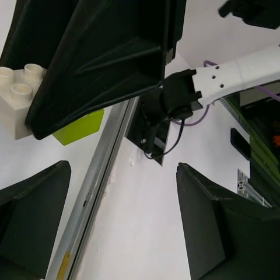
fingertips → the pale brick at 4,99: 3 inches
